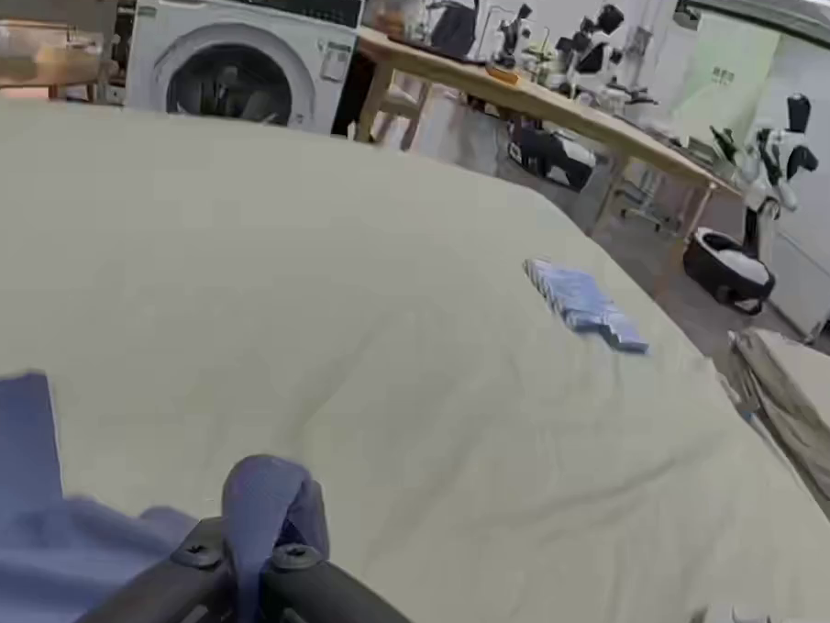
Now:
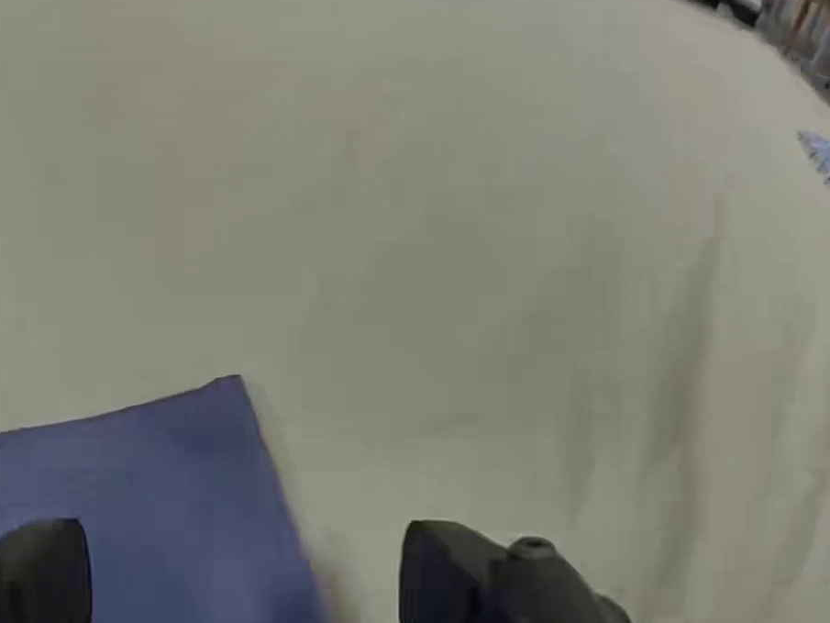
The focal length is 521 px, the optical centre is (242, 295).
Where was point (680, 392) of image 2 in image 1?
[317, 409]
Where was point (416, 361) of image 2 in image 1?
[133, 381]
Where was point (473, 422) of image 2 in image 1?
[161, 412]
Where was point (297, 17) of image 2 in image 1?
[116, 186]
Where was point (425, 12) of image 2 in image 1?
[210, 185]
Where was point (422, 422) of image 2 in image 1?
[130, 409]
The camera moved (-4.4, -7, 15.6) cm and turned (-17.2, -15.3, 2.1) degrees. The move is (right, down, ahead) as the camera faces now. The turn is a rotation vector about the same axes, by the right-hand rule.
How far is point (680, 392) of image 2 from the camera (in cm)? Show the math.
In image 1: (317, 409)
Lens distortion: too large to triangulate
Depth by eye ≈ 16.9 cm
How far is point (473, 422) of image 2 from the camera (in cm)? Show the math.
In image 1: (161, 412)
Lens distortion: too large to triangulate
Depth by eye ≈ 17.0 cm
